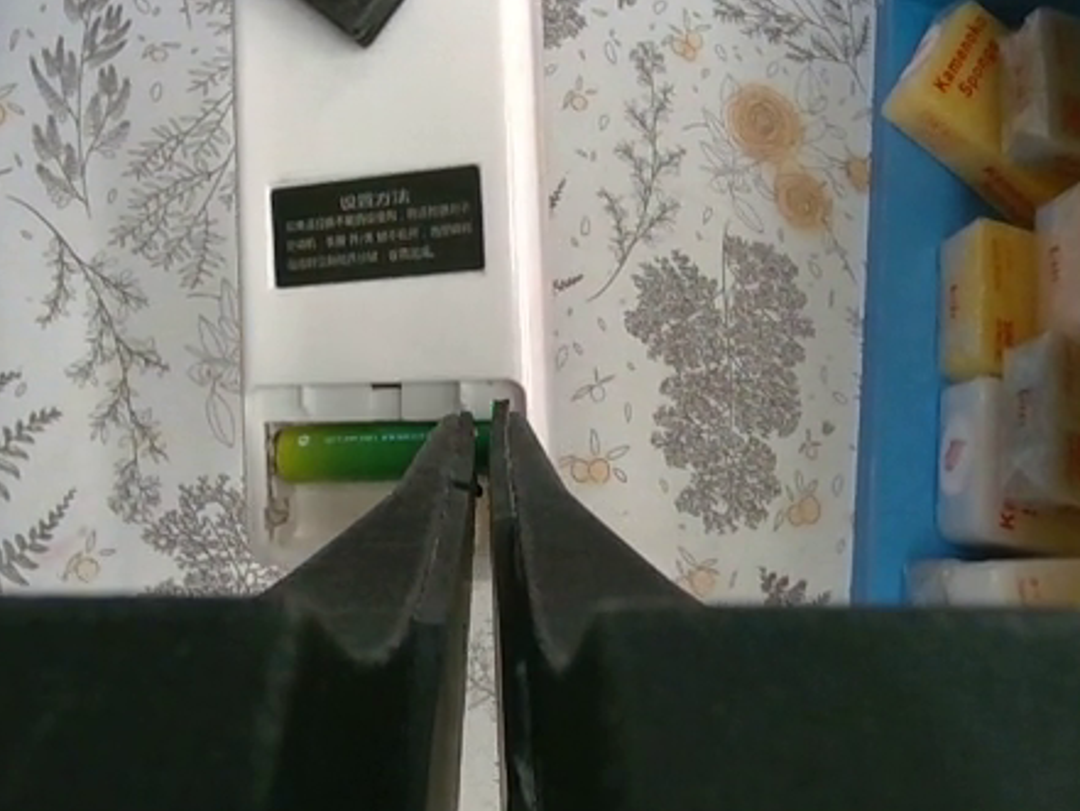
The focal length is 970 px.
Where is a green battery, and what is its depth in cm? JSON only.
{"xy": [346, 452], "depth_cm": 15.6}
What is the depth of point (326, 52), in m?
0.159
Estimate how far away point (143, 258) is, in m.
0.364
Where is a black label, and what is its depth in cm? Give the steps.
Location: (417, 224)
Endpoints: (271, 236), (481, 217)
Size in the image = sqrt((481 - 271)^2 + (236 - 217)^2) = 211 px
Real size: about 3.6 cm
Depth = focal length * real size / size in the image = 970 * 3.6 / 211 = 16.5 cm
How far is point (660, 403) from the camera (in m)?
0.403
